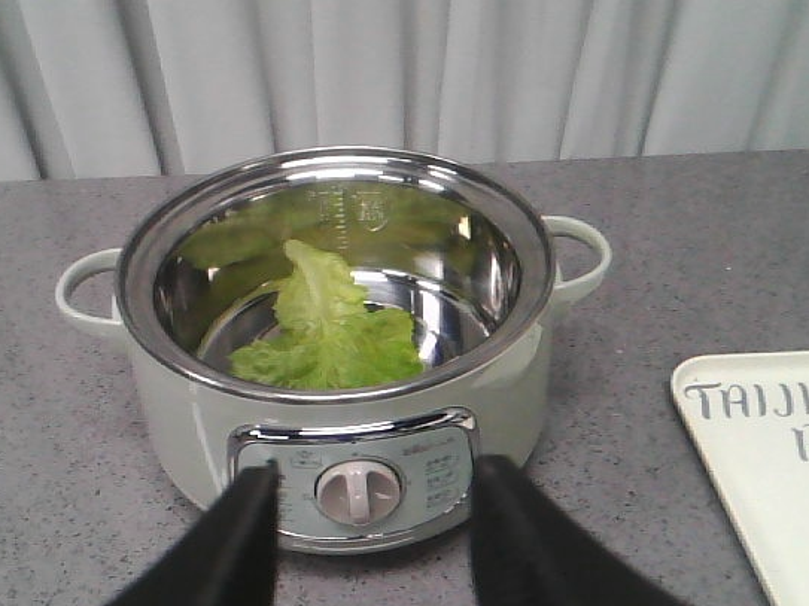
For the tray @ (772, 419), what's the left/right correction for the gripper? Roughly is fine. Spell it out. Answer: Twenty-six centimetres right
Looking down the gripper's axis, how far ahead of the tips is the tray @ (772, 419)? Roughly is fine. Spell it out. Answer: Thirty-one centimetres
